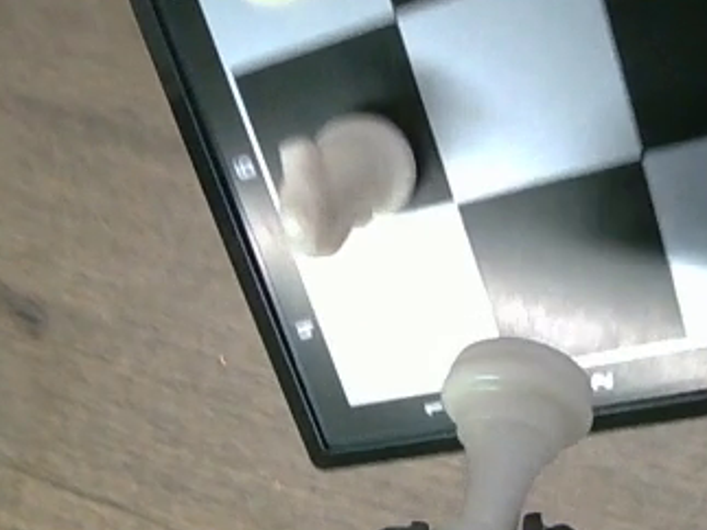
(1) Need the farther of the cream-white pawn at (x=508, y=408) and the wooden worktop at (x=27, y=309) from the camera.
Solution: wooden worktop
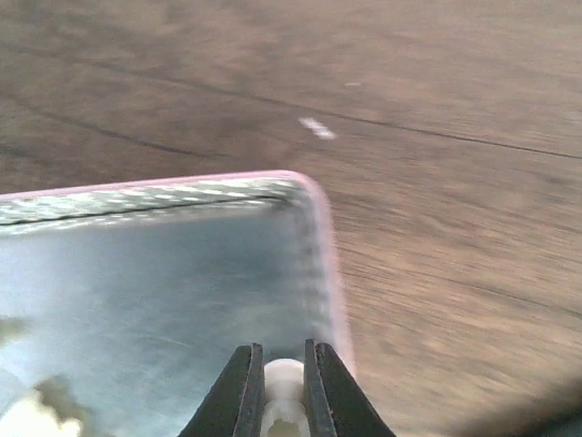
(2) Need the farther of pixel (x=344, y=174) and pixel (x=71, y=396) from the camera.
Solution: pixel (x=344, y=174)
